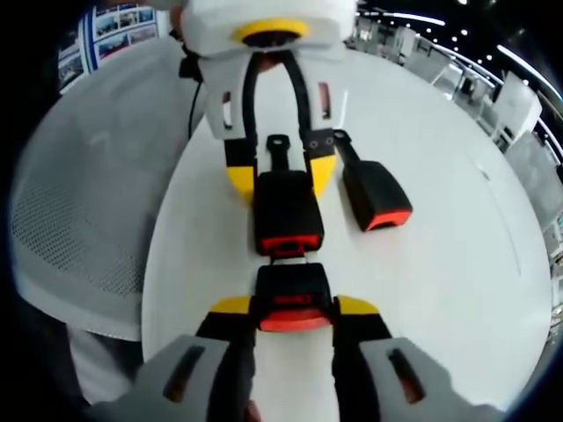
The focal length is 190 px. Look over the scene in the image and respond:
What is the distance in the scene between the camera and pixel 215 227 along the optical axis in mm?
158

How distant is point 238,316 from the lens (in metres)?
0.08

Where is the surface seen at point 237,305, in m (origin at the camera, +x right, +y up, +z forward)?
(-0.026, -0.048, 0.088)

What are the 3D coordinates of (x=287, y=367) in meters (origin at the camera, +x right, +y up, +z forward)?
(0.000, -0.109, 0.101)

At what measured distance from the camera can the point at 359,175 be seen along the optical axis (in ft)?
0.53

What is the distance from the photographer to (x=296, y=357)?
10.6cm

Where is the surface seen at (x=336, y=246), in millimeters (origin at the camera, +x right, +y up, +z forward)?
(41, -26, 152)

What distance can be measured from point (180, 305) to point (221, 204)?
100 millimetres

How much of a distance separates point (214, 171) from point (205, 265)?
0.348 feet

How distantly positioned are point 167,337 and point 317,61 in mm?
228

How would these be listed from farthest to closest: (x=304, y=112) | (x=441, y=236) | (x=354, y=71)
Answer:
(x=354, y=71) → (x=441, y=236) → (x=304, y=112)

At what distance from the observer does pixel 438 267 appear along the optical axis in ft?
0.46

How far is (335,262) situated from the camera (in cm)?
14.5

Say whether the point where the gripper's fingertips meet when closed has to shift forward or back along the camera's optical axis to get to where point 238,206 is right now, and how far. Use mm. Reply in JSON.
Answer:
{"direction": "forward", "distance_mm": 45}

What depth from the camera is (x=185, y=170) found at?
19.5 cm

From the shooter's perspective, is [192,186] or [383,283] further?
[192,186]

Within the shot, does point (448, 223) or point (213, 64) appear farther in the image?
point (448, 223)

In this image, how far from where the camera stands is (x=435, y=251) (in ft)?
0.49

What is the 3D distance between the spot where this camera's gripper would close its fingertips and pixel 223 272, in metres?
0.06

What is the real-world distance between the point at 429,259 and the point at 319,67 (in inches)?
7.60

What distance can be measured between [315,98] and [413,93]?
25.53 inches

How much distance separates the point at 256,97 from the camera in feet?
0.98

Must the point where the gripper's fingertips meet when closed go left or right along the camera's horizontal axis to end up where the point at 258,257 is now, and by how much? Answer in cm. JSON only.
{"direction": "left", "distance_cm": 2.8}

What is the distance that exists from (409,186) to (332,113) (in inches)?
5.80

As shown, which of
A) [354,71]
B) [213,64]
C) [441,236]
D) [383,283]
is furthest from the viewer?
[354,71]

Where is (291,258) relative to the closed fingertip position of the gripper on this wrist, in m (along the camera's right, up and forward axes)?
(-0.001, 0.028, 0.015)
